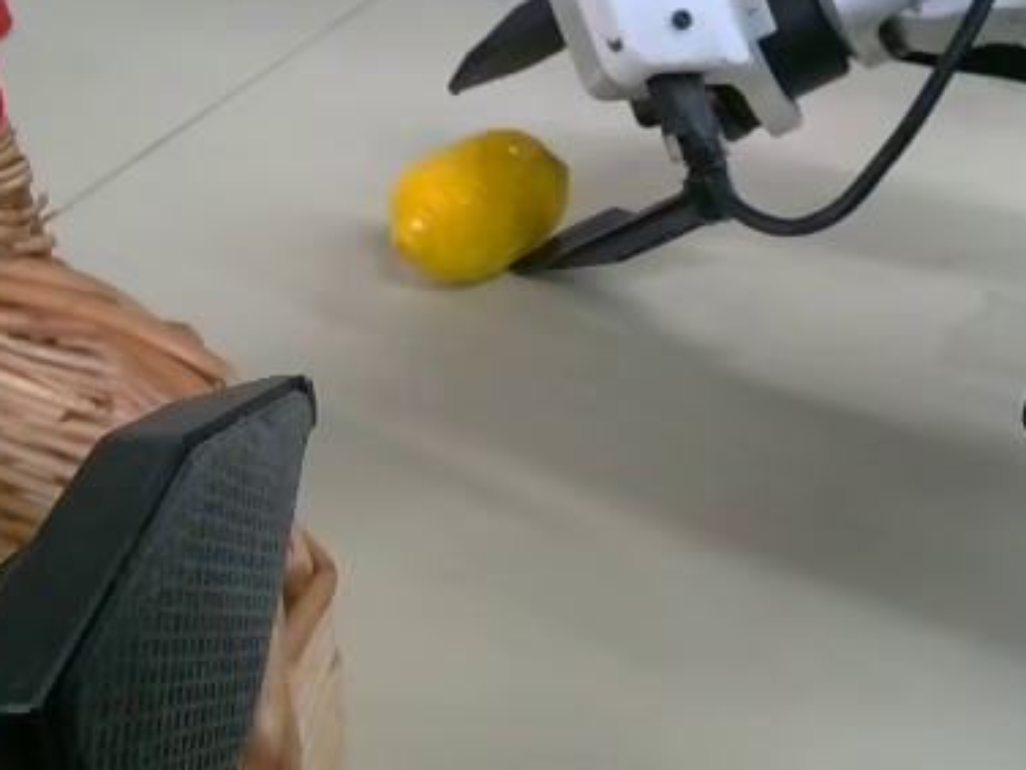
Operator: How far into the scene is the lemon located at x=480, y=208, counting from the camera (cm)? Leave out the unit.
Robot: 36.9
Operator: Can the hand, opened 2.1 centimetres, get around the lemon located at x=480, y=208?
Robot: No
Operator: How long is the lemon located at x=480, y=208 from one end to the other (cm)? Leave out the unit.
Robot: 6.9
